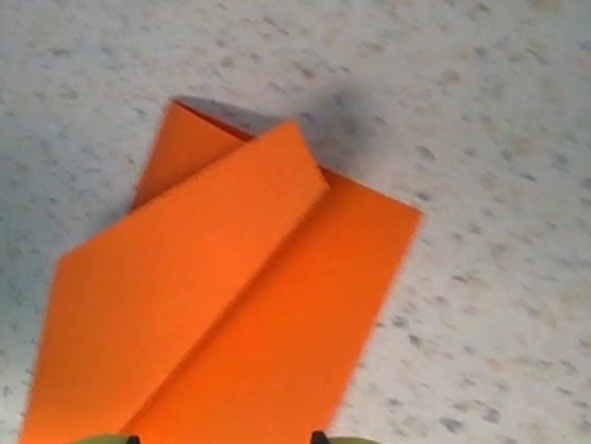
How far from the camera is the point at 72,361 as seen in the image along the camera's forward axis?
0.735 ft

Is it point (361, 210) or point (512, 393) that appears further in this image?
point (361, 210)

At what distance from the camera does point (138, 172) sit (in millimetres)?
239

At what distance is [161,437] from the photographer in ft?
0.73

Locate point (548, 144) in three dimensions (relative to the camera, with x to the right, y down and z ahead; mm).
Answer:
(56, -18, 173)

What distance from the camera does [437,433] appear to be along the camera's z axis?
182 mm

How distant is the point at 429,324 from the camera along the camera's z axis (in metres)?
0.18

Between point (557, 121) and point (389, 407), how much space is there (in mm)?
79

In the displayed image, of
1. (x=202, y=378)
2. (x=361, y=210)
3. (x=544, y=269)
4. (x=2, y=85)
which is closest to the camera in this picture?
(x=544, y=269)

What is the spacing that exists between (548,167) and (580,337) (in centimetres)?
3.8

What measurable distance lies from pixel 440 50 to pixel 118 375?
128mm

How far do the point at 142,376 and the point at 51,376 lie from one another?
0.04 meters

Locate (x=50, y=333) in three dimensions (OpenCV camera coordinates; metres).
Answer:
(-0.077, 0.035, 0.227)

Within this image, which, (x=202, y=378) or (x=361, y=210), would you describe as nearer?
(x=361, y=210)

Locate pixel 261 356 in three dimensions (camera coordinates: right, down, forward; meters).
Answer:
(-0.010, 0.037, 0.208)

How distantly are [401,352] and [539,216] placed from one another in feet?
0.15

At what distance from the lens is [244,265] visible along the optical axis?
0.19 metres

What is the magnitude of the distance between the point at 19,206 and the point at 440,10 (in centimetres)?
16.9

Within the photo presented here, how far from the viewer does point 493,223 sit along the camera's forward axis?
0.584ft

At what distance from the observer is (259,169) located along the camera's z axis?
0.19 meters

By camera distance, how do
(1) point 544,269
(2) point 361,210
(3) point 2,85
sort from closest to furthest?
(1) point 544,269 < (2) point 361,210 < (3) point 2,85

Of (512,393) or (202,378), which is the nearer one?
(512,393)

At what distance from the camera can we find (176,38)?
233mm
